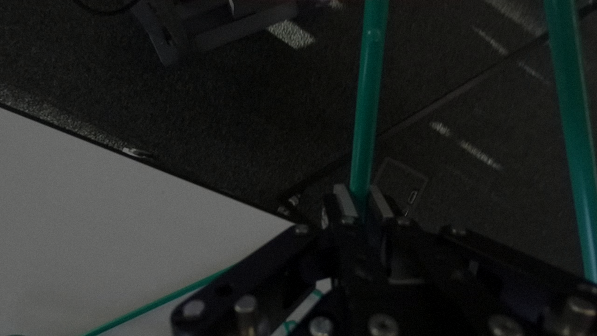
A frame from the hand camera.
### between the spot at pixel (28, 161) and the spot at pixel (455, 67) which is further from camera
The spot at pixel (455, 67).

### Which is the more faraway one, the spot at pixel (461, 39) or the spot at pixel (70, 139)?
The spot at pixel (461, 39).

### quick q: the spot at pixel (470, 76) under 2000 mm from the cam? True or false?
True.

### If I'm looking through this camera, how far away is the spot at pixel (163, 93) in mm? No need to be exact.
1090 mm.

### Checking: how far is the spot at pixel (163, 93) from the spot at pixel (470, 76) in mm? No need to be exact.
1200 mm.

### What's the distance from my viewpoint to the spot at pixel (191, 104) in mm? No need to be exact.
1110 mm.

